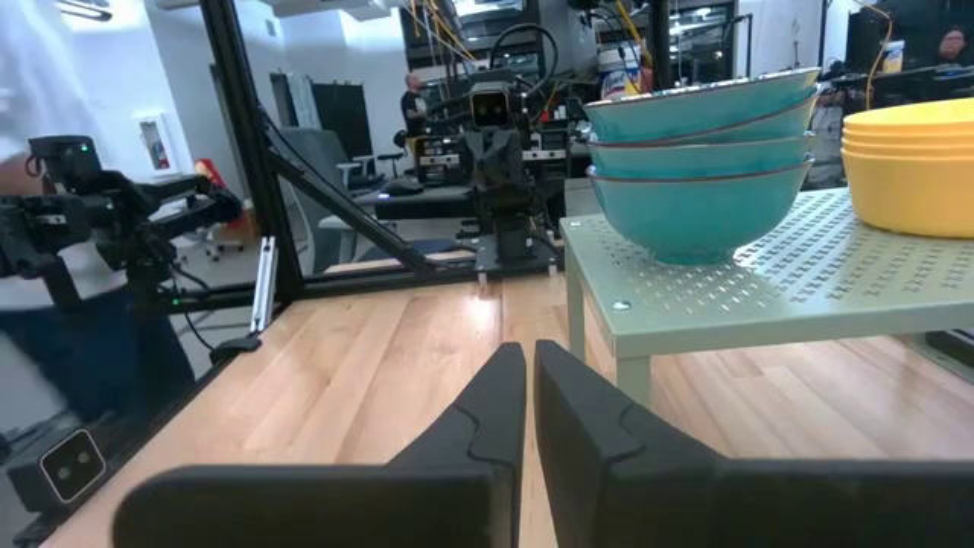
**Question:** displacement to the yellow bowl at <910, 192>, fingertip origin, gripper axes
I need it in mm.
**Answer:** 225 millimeters right / 4 millimeters up / 173 millimeters forward

